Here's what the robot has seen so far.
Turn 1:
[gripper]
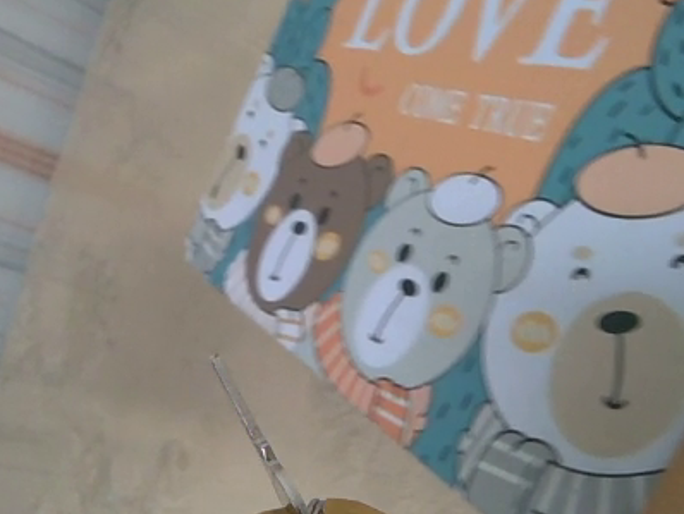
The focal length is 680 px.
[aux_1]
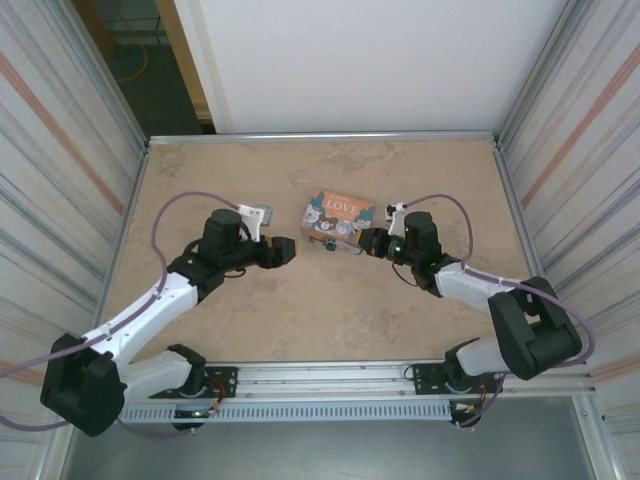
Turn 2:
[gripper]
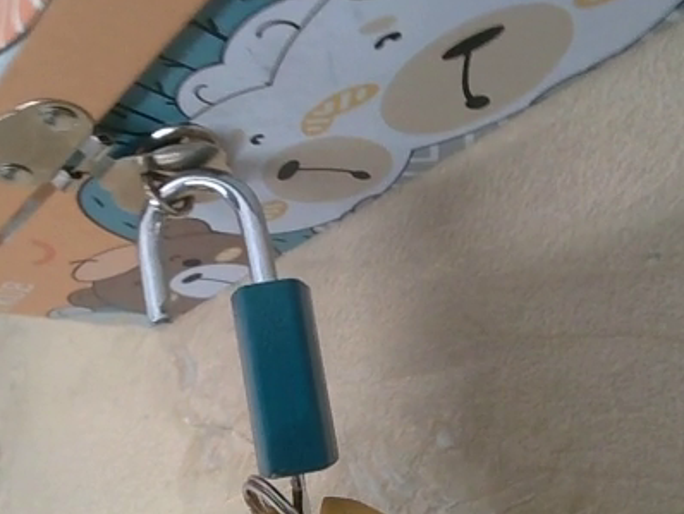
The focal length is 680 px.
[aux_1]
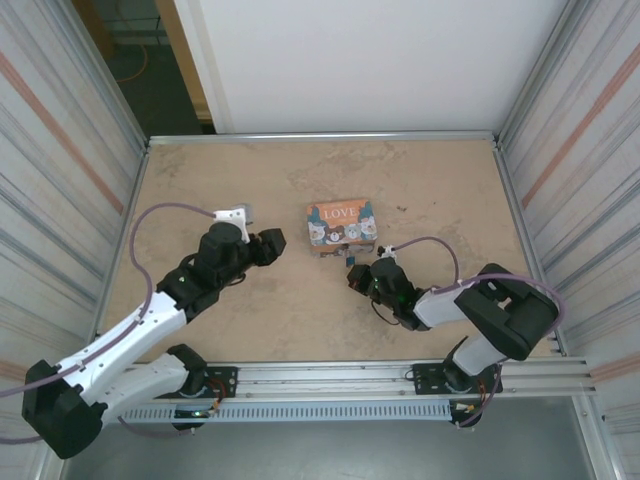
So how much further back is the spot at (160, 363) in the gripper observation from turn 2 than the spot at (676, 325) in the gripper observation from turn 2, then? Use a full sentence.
The depth gap between the spot at (676, 325) in the gripper observation from turn 2 and the farther spot at (160, 363) in the gripper observation from turn 2 is 3.6 inches.
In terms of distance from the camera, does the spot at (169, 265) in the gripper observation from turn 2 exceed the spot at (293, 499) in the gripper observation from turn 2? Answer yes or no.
Yes.
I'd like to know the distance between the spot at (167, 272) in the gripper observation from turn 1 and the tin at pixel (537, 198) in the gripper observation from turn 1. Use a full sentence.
As the crow flies, the spot at (167, 272) in the gripper observation from turn 1 to the tin at pixel (537, 198) in the gripper observation from turn 1 is 12.5 inches.
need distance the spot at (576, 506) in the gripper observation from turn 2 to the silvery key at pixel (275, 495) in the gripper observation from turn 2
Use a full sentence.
The 3D distance between the spot at (576, 506) in the gripper observation from turn 2 and the silvery key at pixel (275, 495) in the gripper observation from turn 2 comes to 1.7 inches.
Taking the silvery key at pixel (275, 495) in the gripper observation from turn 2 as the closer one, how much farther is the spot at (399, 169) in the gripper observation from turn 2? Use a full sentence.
Behind the silvery key at pixel (275, 495) in the gripper observation from turn 2, at a greater camera distance, sits the spot at (399, 169) in the gripper observation from turn 2, by 1.4 inches.
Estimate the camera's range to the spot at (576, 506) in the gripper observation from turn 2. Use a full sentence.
The camera is separated from the spot at (576, 506) in the gripper observation from turn 2 by 3.7 inches.
